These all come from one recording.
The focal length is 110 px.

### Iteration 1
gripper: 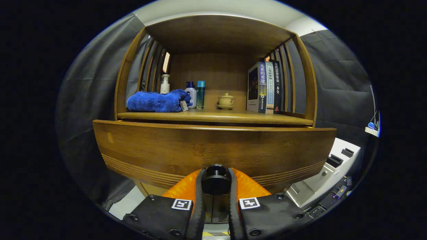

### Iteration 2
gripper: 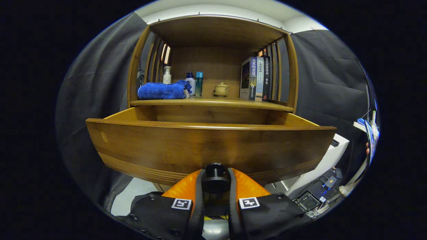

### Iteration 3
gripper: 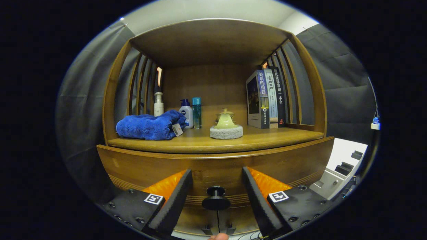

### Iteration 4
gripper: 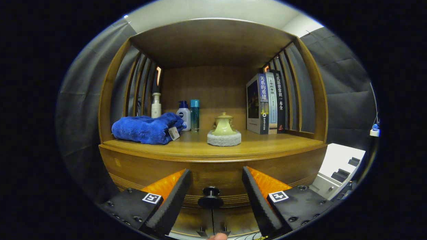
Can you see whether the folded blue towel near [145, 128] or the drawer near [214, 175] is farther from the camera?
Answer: the folded blue towel
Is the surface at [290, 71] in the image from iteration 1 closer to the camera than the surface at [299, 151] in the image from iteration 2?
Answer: nope
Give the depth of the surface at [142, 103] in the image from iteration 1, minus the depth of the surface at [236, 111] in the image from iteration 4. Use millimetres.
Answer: -283 mm
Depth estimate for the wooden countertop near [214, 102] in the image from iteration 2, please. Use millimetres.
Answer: 316 mm
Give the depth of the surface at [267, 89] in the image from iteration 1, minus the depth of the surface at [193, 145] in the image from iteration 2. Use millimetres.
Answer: 248 mm
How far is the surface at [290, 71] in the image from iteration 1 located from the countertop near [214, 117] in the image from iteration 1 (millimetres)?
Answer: 363 mm
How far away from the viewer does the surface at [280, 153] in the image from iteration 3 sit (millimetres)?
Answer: 150 mm
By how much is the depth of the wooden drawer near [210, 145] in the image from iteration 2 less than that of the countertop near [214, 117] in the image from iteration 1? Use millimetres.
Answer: 89 mm
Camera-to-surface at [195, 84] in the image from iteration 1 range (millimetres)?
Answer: 586 mm
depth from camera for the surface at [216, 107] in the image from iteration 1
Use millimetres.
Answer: 602 mm
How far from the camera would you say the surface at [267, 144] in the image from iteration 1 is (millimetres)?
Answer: 150 mm
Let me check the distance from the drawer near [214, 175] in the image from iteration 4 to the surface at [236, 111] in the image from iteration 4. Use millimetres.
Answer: 431 mm
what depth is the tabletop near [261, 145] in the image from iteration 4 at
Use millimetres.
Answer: 223 mm
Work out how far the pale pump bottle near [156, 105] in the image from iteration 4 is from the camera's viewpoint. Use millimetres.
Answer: 450 mm
